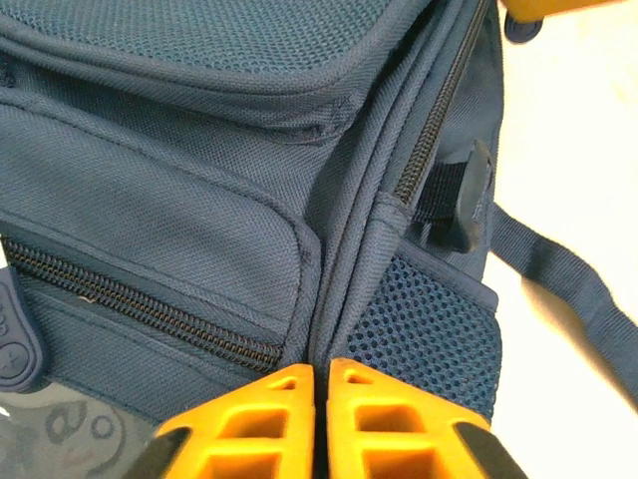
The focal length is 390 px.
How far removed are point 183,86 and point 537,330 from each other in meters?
0.188

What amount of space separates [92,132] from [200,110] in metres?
0.032

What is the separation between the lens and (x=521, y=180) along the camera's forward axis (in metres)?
0.223

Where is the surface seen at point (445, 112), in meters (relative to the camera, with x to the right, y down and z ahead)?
(0.035, -0.034, 0.105)

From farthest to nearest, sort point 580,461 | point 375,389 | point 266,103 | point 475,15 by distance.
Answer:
1. point 580,461
2. point 475,15
3. point 266,103
4. point 375,389

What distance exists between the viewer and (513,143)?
23.3 cm

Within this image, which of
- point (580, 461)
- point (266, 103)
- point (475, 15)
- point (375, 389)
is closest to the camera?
point (375, 389)

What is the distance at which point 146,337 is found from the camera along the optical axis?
10.4cm

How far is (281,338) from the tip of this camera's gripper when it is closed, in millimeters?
13

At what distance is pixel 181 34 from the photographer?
10.0 cm

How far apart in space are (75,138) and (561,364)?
0.709 ft

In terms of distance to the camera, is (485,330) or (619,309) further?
(619,309)

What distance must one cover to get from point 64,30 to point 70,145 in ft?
0.094

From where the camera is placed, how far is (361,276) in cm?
9.1

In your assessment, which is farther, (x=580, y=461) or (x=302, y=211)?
(x=580, y=461)

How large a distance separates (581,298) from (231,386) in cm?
16.9

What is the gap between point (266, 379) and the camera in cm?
8.1

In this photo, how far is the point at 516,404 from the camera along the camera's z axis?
0.175m

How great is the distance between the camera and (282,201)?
103mm

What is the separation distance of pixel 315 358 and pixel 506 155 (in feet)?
0.646

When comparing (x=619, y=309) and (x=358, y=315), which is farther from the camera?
(x=619, y=309)

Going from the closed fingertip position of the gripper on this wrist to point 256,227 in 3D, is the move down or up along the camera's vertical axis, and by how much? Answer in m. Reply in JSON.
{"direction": "up", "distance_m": 0.037}

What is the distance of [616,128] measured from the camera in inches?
9.40

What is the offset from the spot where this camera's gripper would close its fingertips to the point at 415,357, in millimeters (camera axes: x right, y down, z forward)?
(27, -1, 12)

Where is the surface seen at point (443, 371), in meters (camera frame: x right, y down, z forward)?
(0.035, 0.037, 0.105)

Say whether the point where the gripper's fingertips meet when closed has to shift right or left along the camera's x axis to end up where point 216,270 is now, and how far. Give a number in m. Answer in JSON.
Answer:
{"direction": "left", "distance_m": 0.026}

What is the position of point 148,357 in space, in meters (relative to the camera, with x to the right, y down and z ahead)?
(-0.045, 0.032, 0.104)
